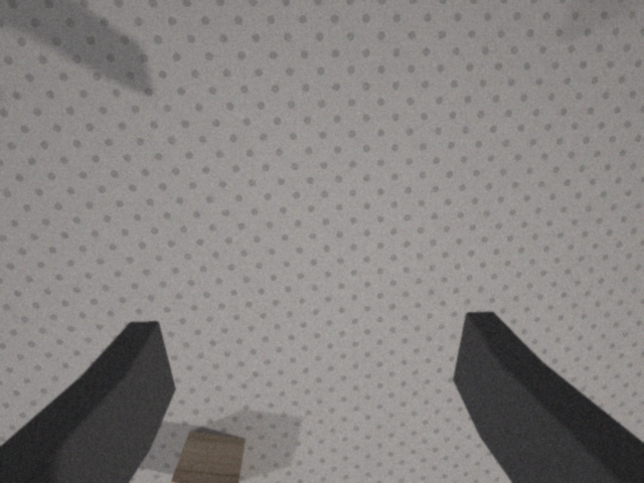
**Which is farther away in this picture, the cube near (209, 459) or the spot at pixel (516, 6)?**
the cube near (209, 459)

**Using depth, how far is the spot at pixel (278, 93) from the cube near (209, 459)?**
0.245 meters

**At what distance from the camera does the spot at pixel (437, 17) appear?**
0.209 meters

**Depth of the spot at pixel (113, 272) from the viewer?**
0.232 meters

